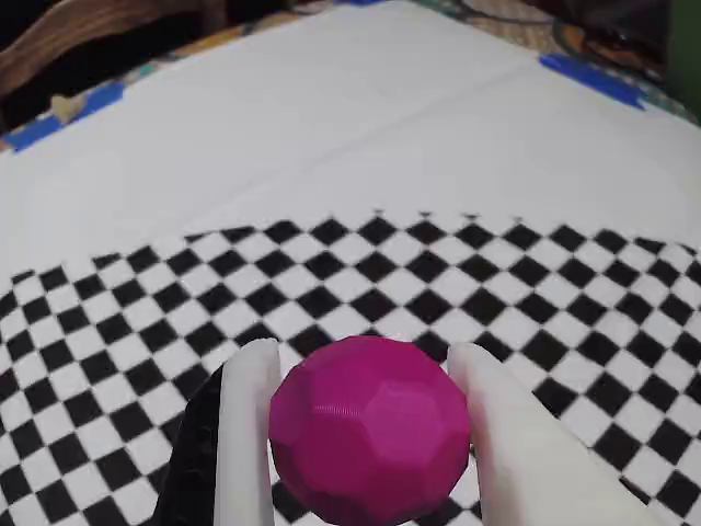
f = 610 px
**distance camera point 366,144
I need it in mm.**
Somewhere near 420 millimetres.

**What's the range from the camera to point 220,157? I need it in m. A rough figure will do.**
I'd say 0.41 metres.

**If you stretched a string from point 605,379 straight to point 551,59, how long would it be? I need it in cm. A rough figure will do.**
They're about 37 centimetres apart.

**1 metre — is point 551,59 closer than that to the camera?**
Yes

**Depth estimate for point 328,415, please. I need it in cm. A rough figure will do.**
It's about 9 centimetres away.

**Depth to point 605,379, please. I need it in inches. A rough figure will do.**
Depth: 11 inches.

